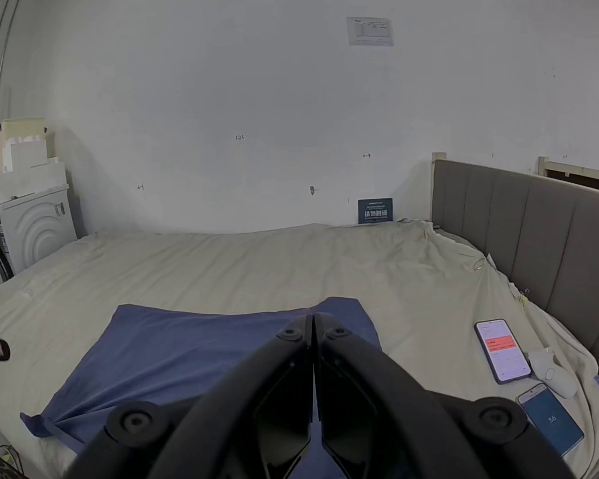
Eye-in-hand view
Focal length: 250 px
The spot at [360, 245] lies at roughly 940 millimetres from the camera.
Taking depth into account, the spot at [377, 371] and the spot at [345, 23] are 1366 millimetres apart.
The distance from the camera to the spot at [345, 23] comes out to 900 millimetres.
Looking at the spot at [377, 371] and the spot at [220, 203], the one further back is the spot at [220, 203].
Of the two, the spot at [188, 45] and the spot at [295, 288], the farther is the spot at [188, 45].
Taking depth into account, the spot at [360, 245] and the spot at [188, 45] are 1295 millimetres apart.
